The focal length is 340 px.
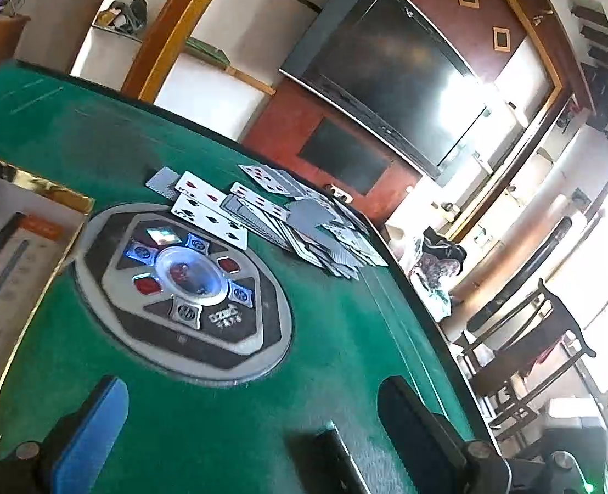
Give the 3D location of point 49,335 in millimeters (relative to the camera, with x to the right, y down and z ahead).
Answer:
(-139, 46, 142)

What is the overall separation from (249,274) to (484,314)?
284.0 cm

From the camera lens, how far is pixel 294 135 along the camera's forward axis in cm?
167.4

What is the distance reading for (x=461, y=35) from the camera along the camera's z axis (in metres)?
1.484

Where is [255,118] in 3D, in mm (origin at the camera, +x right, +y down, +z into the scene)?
(-219, -638, 1576)

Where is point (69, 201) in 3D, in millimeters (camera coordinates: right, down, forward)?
(-151, -35, 182)

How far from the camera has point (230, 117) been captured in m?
1.532

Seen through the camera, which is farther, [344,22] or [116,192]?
[344,22]

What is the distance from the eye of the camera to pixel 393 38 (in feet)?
4.445

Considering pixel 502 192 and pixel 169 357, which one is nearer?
pixel 169 357

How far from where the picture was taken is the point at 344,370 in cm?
29.0

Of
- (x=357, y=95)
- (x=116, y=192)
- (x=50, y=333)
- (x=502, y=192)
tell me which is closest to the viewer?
(x=50, y=333)

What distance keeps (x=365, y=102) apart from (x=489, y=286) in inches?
79.37

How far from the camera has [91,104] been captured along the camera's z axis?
414 millimetres

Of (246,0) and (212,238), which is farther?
(246,0)

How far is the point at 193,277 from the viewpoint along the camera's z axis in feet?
0.855

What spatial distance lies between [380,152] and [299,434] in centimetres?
185.0

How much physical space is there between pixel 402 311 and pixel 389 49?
1404 millimetres

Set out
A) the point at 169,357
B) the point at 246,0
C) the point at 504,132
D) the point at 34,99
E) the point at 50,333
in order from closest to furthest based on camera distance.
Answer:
1. the point at 50,333
2. the point at 169,357
3. the point at 34,99
4. the point at 246,0
5. the point at 504,132

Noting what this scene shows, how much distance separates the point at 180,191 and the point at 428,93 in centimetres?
166.1

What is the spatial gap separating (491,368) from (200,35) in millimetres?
1909

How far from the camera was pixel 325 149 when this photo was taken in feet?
5.802

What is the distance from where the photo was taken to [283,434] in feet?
0.637
